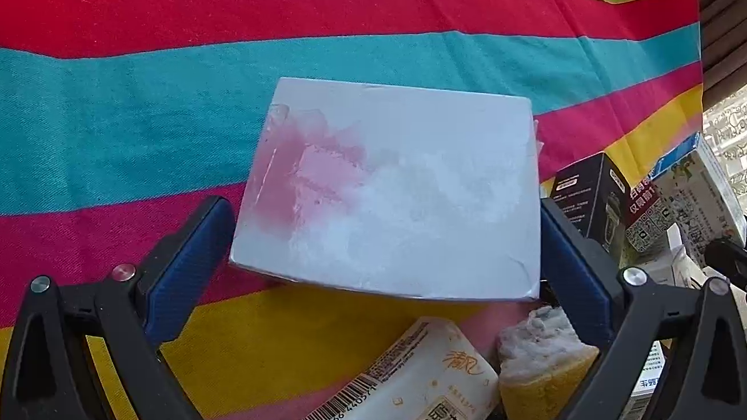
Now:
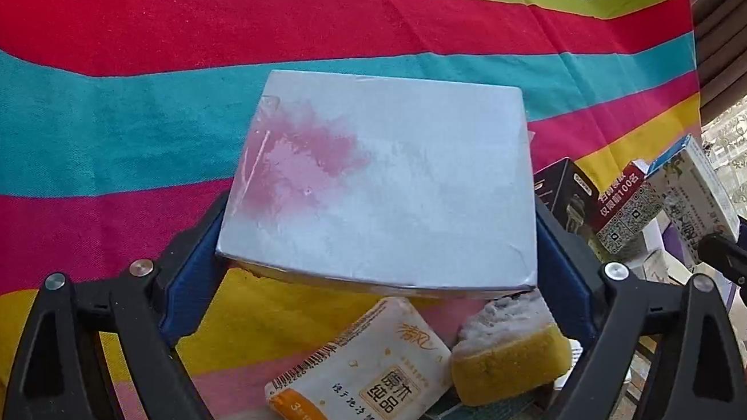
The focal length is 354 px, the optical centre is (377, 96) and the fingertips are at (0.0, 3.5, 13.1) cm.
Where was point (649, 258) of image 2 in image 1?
[676, 258]
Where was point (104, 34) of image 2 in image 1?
[79, 5]
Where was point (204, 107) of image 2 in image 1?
[199, 94]
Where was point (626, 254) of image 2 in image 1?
[653, 252]
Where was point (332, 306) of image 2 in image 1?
[356, 328]
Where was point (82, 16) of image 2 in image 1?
out of view
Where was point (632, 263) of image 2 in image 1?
[657, 263]
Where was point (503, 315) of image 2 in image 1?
[552, 329]
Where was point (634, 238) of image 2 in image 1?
[661, 236]
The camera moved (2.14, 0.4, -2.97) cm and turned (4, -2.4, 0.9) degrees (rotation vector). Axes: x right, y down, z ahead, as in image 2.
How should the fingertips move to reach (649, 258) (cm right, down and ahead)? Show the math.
Match in image 1: (676, 258)
Lens distortion: too large to triangulate
Depth by eye ≈ 15.8 cm
Right of the camera ≈ 17.4 cm
Down from the camera ≈ 10.4 cm
Offset = (right, down, depth) - fingertips = (17.4, 10.4, 15.8) - (0.0, 3.5, 13.1) = (17.4, 6.9, 2.7) cm
If I closed now, would that point be between the fingertips? no
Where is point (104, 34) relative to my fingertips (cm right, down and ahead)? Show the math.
Match in image 1: (79, 5)
Lens distortion: too large to triangulate
Depth by eye ≈ 15.2 cm
Right of the camera ≈ -15.3 cm
Down from the camera ≈ -3.5 cm
Offset = (right, down, depth) - fingertips = (-15.3, -3.5, 15.2) - (0.0, 3.5, 13.1) = (-15.3, -7.0, 2.1) cm
If I closed now, would that point be between the fingertips? no
